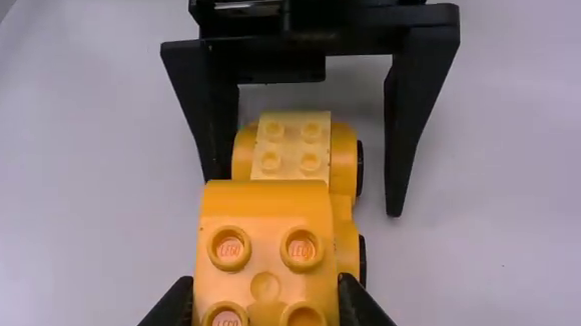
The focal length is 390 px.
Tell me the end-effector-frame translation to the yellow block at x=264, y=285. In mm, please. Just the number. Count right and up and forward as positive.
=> (0, 10, -6)
